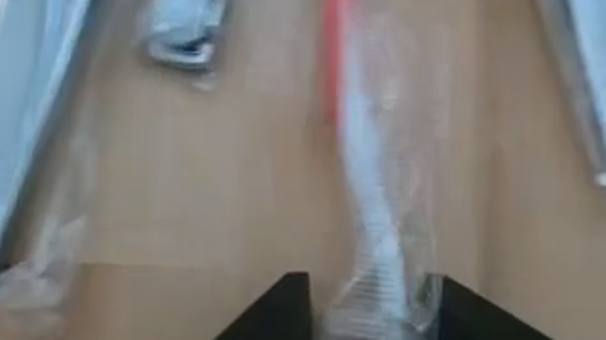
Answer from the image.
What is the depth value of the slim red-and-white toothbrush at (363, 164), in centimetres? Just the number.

12

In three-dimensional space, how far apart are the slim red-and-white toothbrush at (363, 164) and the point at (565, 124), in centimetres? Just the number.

4

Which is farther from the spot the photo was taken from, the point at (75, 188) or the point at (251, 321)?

point at (75, 188)

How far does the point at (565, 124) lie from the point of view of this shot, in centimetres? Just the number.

12

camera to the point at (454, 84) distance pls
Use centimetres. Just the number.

12

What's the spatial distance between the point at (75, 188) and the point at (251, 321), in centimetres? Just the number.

5

